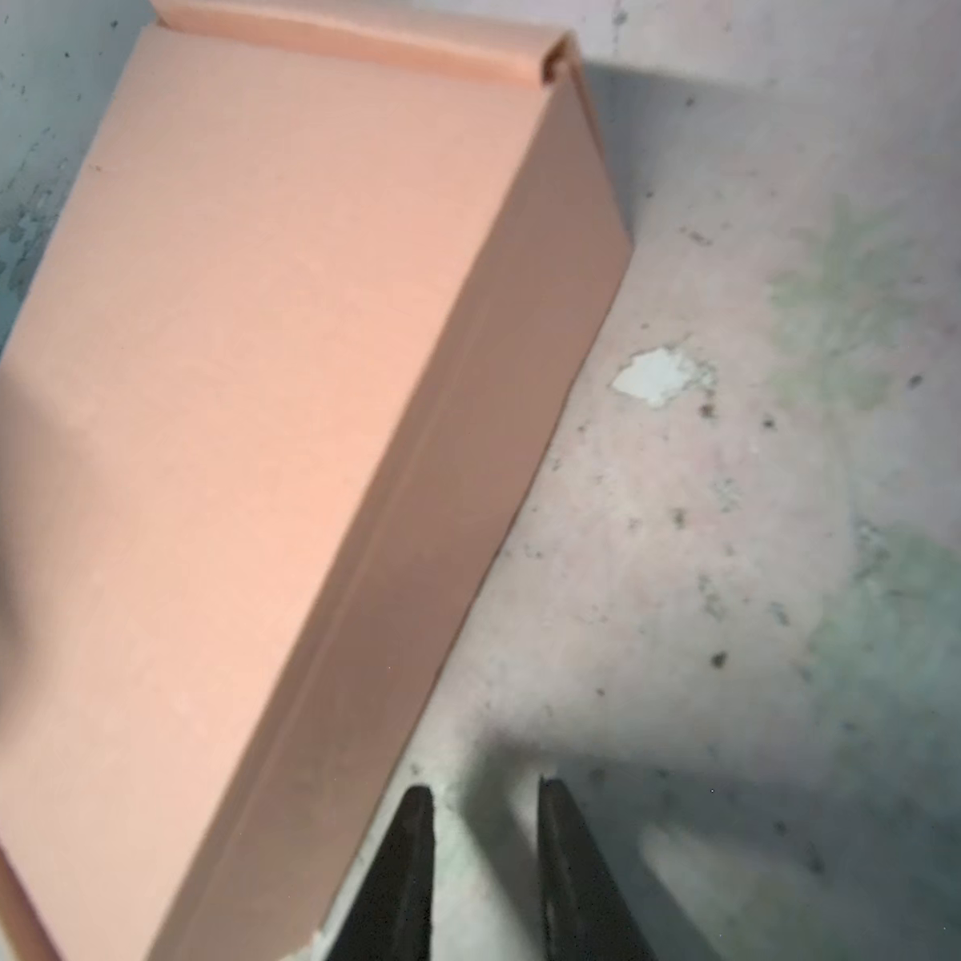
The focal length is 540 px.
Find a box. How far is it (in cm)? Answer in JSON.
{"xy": [332, 271], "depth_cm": 8.5}
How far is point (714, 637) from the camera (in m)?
0.091
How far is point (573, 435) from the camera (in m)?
0.106
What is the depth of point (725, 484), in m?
0.094
